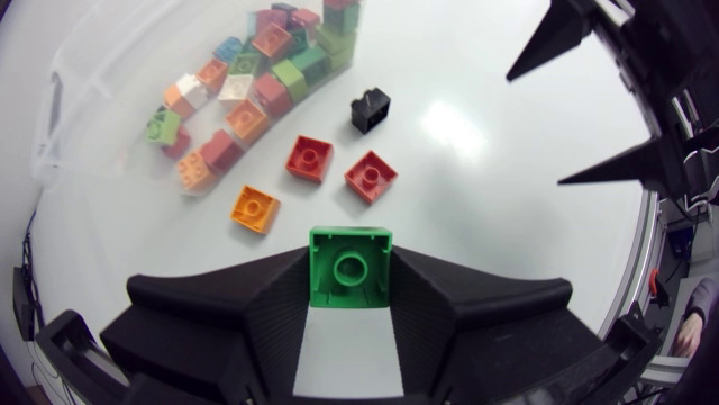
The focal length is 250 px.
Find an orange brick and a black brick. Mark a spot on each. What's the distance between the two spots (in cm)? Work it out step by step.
Orange brick: pixel (255, 208), depth ≈ 20.8 cm
Black brick: pixel (370, 108), depth ≈ 21.0 cm
Offset in the image plane ≈ 13.0 cm
Depth offset = 21.0 - 20.8 = 0.2 cm
Straight-line distance = sqrt(offset in the image plane^2 + depth offset^2) = sqrt(13.0^2 + 0.2^2) = 13.0 cm
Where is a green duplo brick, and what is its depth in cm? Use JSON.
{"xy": [351, 268], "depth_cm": 9.2}
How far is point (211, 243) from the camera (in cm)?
21.3
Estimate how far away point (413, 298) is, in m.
0.062
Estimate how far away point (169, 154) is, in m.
0.147
